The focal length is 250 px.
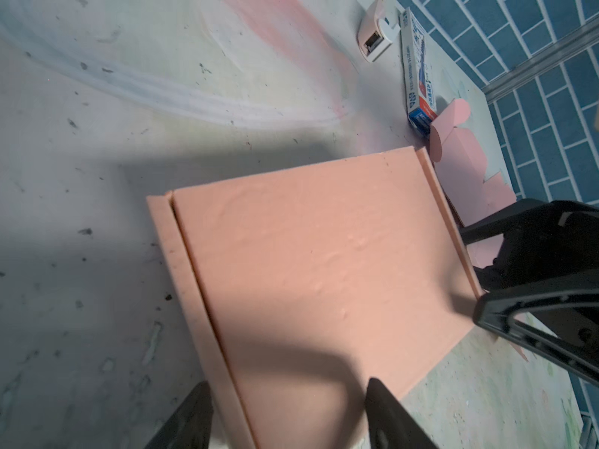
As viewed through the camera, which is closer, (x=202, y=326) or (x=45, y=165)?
(x=202, y=326)

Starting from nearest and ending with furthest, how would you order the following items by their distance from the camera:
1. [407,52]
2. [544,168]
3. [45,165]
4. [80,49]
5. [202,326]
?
1. [202,326]
2. [45,165]
3. [80,49]
4. [407,52]
5. [544,168]

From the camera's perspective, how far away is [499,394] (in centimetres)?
30.2

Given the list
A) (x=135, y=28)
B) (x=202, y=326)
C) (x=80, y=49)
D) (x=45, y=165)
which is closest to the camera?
(x=202, y=326)

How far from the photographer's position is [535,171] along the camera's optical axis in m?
0.652

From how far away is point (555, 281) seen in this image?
11.9 cm

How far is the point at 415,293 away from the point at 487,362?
0.894 ft

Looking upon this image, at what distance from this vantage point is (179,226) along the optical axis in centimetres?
8.3

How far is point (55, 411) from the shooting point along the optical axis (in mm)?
79

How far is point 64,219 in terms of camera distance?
0.318ft

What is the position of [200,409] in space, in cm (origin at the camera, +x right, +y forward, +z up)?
(-3.1, 7.4, -5.4)

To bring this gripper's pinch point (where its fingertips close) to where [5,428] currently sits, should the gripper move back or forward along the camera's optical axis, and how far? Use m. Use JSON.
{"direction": "back", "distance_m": 0.018}

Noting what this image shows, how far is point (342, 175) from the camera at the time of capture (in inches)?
4.98

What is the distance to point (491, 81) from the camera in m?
0.709

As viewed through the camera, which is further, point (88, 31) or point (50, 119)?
point (88, 31)

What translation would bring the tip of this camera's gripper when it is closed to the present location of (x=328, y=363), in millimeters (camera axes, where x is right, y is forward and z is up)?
(16, 2, 9)

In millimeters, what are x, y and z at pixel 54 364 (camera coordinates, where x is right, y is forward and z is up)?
(-88, 83, -47)

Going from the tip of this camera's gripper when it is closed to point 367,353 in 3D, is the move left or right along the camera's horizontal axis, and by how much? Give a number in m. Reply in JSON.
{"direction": "right", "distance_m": 0.034}

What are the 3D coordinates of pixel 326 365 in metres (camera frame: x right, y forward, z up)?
(0.010, 0.091, -0.050)

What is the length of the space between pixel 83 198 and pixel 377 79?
1.034ft

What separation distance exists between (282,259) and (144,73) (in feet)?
0.402

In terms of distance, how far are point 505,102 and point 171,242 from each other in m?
0.910

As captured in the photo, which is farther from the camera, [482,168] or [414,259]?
[482,168]

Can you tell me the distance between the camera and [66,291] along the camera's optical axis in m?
0.091

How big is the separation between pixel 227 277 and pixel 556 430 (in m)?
0.611

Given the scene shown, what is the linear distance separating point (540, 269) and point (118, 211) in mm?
257

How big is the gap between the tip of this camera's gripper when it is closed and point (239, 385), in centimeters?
2.3
